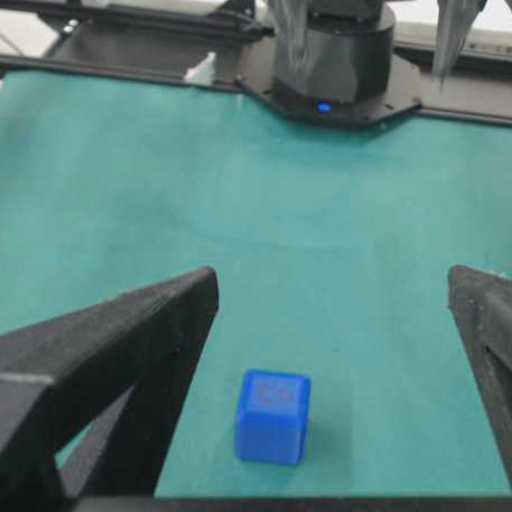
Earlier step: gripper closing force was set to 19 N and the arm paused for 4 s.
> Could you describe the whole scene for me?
A green cloth covers a work surface, with a single blue block resting on it between two dark gripper fingers. At the far edge there is a black, round robot-like base on a flat plate with a small blue light. Black rails run along the back of the surface.
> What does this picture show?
It shows a gripper's view of a blue block on a green surface, with a black piece of equipment mounted at the far edge.
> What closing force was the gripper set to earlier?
The gripper's closing force was set to 19 N.
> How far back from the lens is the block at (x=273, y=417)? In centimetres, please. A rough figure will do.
40
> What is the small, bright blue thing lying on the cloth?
A blue block.
